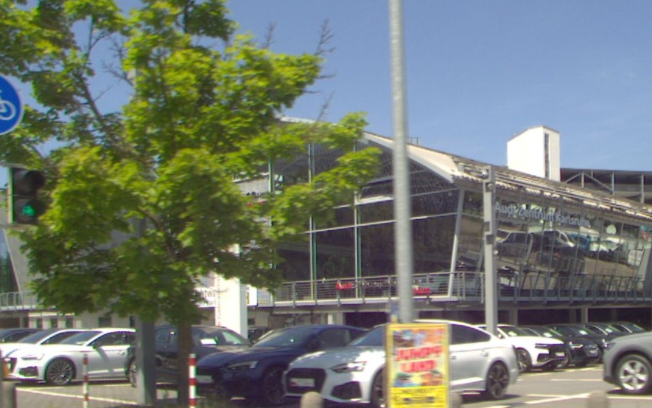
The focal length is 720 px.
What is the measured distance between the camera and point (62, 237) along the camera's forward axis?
10.9 m

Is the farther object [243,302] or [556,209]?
[556,209]

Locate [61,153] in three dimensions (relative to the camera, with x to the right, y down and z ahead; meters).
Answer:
(-3.42, -0.60, 10.11)

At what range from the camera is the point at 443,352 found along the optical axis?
725 cm

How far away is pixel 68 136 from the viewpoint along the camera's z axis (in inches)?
430

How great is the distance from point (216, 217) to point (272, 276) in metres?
3.13

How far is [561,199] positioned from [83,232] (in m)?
27.5

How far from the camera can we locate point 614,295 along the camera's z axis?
3924 centimetres

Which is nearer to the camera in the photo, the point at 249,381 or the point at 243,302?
the point at 249,381

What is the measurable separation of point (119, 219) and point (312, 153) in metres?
3.01

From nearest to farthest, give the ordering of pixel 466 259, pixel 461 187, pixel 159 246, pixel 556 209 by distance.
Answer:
pixel 159 246, pixel 461 187, pixel 556 209, pixel 466 259

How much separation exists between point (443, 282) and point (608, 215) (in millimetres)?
11273

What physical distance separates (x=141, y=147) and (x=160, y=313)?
8.29ft

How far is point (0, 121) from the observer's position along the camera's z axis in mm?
7410

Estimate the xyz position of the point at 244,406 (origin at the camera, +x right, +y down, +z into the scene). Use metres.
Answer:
(-1.37, 3.29, 12.22)

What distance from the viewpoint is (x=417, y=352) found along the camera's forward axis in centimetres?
721

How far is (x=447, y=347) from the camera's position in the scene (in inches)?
285

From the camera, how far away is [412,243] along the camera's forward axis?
7.55 metres

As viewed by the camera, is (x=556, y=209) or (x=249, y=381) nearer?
(x=249, y=381)

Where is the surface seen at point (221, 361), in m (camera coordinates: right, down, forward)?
(-1.75, 2.54, 12.24)

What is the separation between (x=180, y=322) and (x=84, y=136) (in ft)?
9.97

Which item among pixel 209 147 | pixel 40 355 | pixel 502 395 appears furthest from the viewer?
pixel 40 355

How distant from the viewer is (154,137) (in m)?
9.05
